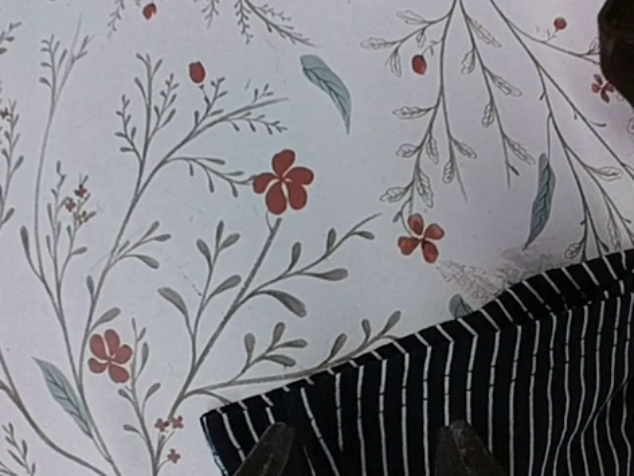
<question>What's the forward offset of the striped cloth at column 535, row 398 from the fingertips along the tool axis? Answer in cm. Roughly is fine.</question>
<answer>Something like 3 cm.</answer>
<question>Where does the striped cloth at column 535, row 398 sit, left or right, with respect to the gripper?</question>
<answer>Right, no doubt.</answer>
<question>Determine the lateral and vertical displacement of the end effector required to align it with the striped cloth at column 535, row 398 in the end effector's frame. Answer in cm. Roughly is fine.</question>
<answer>It's 5 cm to the right and 2 cm down in the gripper's frame.</answer>
